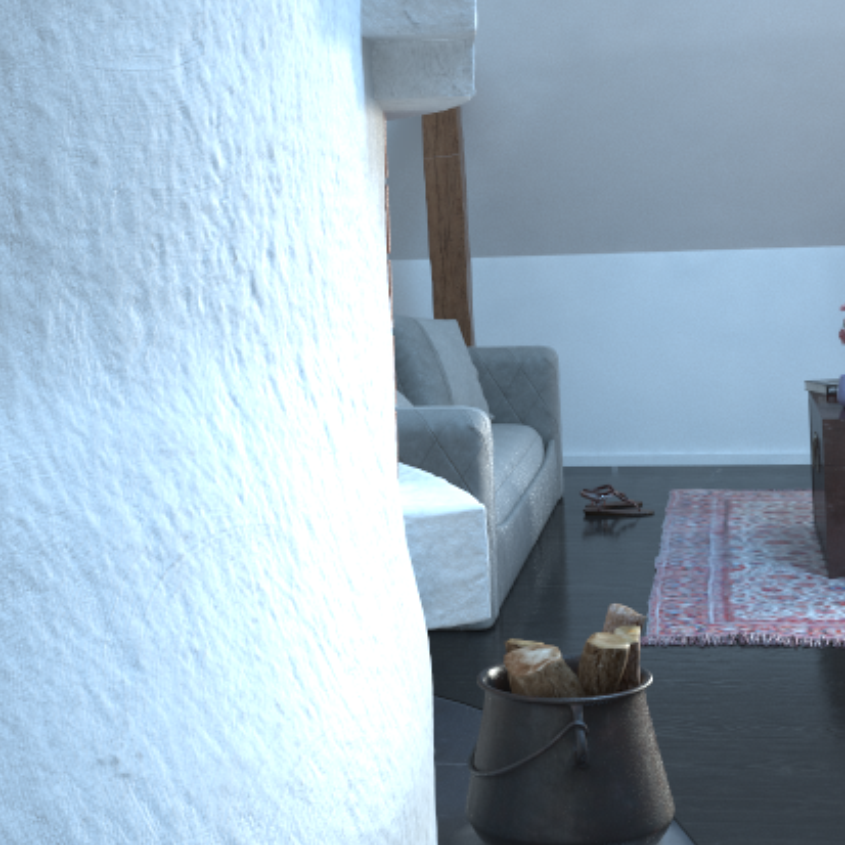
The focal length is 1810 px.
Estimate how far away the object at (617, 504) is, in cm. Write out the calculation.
Endpoints: (584, 513), (653, 513)
Actual size: about 26.2 cm
Apparent size = 653 - 584 = 69 px
Depth = focal length * actual size / apparent size = 1810 * 26.2 / 69 = 687.3 cm
